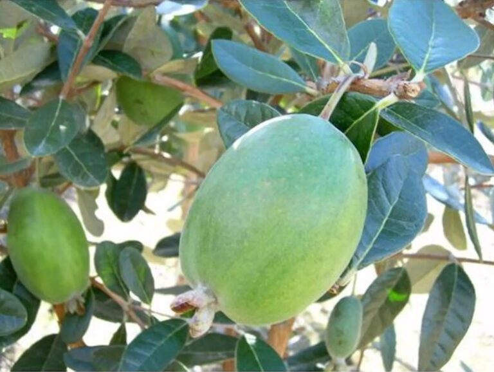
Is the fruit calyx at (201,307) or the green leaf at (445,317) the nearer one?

The fruit calyx is closest.

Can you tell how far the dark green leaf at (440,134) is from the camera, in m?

Roughly 0.374 m from the viewpoint.

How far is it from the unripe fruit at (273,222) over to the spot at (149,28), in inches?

approx 9.5 in

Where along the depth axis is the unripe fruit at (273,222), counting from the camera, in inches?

Roughly 12.8 in from the viewpoint.

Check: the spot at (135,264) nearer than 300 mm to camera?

no

